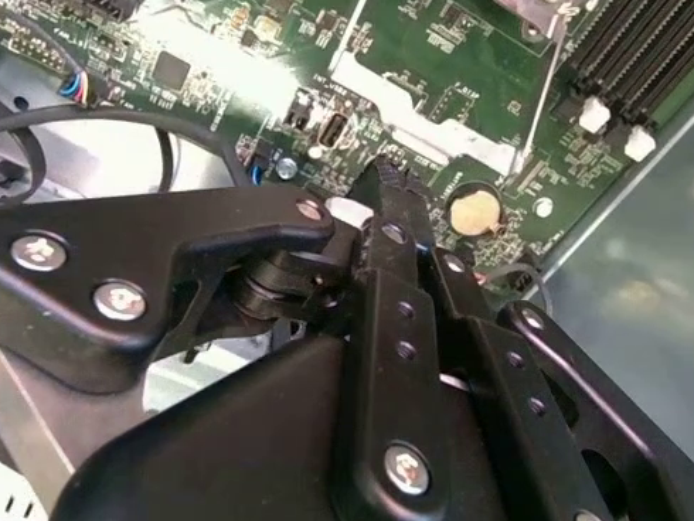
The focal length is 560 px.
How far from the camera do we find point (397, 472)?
0.206 ft

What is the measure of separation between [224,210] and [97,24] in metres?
0.13

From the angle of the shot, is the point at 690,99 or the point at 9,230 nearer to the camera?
the point at 9,230

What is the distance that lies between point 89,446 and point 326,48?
0.15m

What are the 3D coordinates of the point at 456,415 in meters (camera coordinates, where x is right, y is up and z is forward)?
(0.017, -0.024, 0.087)

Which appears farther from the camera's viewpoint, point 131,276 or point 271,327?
point 271,327

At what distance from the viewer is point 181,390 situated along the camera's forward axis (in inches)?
6.42

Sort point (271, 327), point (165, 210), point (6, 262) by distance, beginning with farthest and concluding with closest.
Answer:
1. point (271, 327)
2. point (165, 210)
3. point (6, 262)

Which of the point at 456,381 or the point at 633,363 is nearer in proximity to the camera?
the point at 456,381

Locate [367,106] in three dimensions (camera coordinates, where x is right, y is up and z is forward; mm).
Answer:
(7, 55, 198)

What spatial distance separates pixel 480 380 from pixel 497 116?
132mm

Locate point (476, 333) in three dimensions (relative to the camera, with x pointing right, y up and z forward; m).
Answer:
(0.023, -0.013, 0.099)

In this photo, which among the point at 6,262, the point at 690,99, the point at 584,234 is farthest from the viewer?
the point at 584,234

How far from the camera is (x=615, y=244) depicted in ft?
0.67

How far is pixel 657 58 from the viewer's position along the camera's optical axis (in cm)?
18.2

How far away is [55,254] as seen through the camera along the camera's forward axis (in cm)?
7.1

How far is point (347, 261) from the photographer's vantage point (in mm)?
116

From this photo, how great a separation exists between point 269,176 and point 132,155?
5.8 centimetres

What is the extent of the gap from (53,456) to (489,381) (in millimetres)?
61

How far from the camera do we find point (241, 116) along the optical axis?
0.20 meters

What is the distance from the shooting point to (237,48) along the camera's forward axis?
187 mm

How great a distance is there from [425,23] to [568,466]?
0.487ft

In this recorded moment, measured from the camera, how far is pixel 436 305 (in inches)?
4.57
